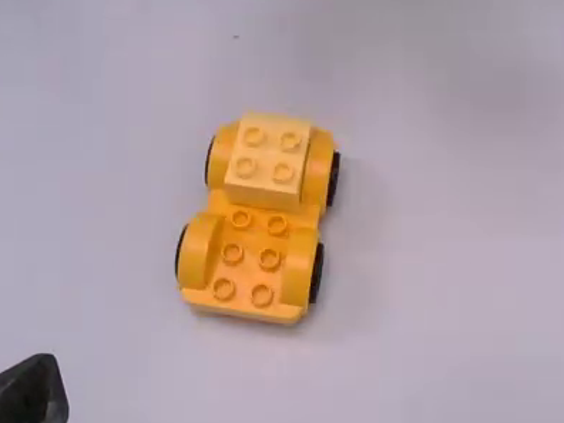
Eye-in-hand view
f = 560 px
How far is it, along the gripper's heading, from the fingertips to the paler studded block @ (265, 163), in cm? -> about 15.4 centimetres
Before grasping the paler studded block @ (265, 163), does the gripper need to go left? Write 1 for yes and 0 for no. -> 1
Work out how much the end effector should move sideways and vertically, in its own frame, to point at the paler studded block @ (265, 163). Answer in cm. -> left by 3.2 centimetres, then down by 2.8 centimetres
